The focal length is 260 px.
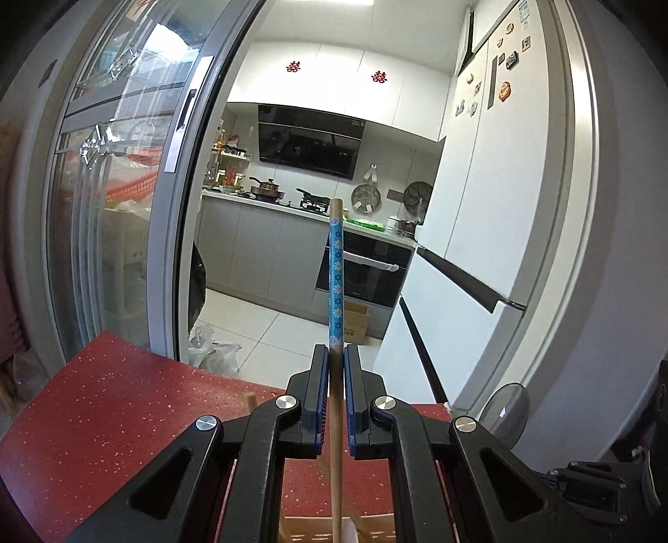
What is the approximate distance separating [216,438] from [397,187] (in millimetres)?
2301

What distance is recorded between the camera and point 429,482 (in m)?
0.045

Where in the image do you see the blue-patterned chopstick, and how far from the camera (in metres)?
(335, 276), 0.134 metres

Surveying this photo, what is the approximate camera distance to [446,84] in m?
1.435

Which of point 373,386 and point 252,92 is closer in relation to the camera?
point 373,386

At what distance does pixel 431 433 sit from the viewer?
6.7 cm

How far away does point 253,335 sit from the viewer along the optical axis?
1564mm

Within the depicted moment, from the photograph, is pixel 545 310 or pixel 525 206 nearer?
pixel 545 310

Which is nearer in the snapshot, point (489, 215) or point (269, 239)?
point (489, 215)

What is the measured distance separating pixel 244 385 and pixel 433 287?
718 millimetres

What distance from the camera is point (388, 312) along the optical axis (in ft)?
6.186

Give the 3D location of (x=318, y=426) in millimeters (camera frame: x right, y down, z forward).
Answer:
(-6, 45, 74)

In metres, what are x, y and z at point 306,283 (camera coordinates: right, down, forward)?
(-0.222, -0.020, 1.869)

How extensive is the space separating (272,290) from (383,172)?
137.1cm

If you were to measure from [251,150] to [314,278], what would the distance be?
1372 millimetres

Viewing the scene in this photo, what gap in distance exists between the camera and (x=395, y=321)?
4.250 ft

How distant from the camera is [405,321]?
1.130 meters

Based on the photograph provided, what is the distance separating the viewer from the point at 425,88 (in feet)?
4.824
